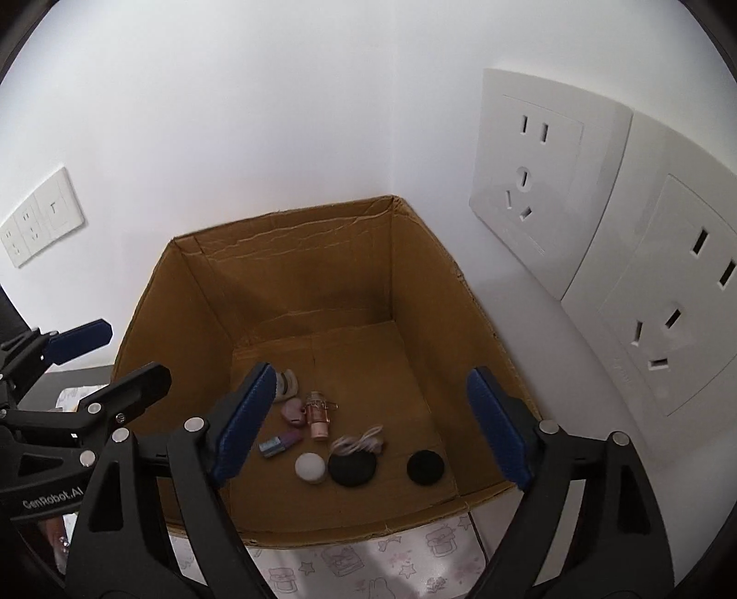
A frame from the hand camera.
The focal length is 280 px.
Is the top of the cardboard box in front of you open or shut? Open
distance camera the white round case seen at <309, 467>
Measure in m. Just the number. 0.256
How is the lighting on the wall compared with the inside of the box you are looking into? The wall is brightly lit, while the inside of the box is dimmer.
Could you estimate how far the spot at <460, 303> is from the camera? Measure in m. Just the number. 0.200
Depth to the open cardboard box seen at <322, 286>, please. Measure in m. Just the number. 0.364
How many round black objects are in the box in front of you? Two
